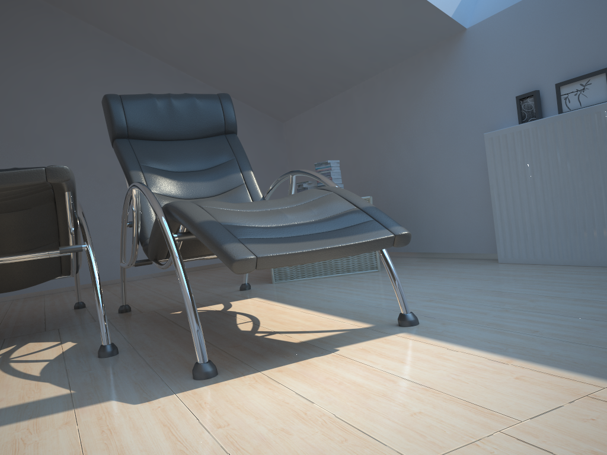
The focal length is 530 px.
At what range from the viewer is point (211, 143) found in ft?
10.1

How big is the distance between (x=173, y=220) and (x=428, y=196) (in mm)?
2490

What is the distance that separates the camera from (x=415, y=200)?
4.05 meters

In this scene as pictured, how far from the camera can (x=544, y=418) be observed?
101 centimetres

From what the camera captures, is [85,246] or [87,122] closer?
[85,246]

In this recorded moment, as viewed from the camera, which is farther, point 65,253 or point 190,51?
point 190,51

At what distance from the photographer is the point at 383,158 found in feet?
14.3

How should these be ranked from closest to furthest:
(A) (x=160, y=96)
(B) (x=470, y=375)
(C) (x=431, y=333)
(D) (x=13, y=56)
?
(B) (x=470, y=375), (C) (x=431, y=333), (A) (x=160, y=96), (D) (x=13, y=56)

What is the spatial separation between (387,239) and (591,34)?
1.85 m

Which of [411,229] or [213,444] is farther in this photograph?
[411,229]

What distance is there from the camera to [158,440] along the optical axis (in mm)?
1130

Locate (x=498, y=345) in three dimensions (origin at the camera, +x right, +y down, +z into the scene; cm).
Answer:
(56, 34, 151)

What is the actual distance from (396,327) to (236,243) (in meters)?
0.71

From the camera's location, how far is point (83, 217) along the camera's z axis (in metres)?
2.36

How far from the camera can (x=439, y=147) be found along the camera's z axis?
374 centimetres

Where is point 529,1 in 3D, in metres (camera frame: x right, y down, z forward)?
(1.27, -1.27, 2.95)

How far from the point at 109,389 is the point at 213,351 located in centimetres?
40

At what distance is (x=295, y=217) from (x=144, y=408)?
2.62 feet

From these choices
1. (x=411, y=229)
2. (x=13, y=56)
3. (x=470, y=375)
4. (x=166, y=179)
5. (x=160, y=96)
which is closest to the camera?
(x=470, y=375)

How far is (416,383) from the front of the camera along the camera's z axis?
1.28 metres

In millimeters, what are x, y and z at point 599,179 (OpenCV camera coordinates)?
(1454, -234, 2582)

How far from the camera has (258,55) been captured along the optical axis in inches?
182

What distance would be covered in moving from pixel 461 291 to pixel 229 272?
2795mm
